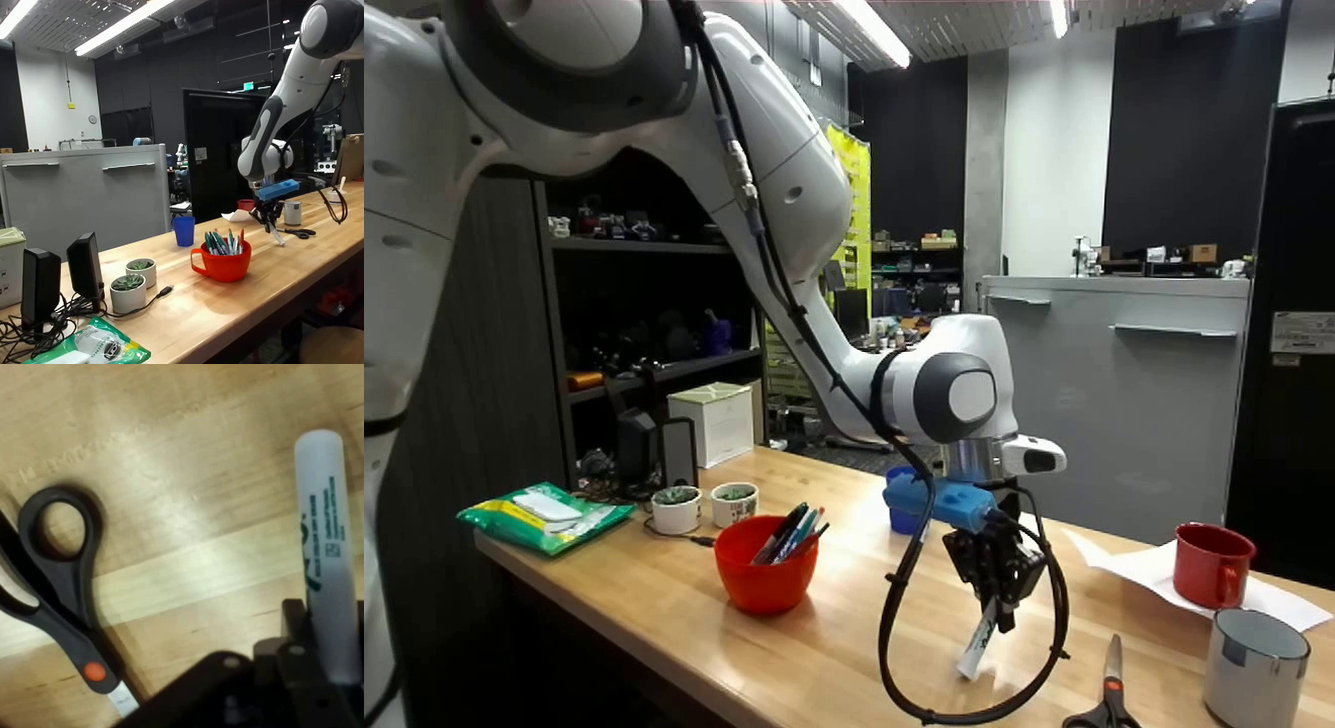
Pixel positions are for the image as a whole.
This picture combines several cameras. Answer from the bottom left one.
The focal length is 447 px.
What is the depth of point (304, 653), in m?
0.13
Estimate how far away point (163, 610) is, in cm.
22.2
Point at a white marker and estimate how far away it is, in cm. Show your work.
Pixel: (325, 528)
Opposite edges: (303, 560), (352, 555)
Span in the image = √((352 − 303)² + (560 − 555)²) = 49 px
Physical span ≈ 1.7 cm
Depth = focal length × physical span / span in the image = 447 × 1.7 / 49 = 15.5 cm
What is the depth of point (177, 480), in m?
0.20
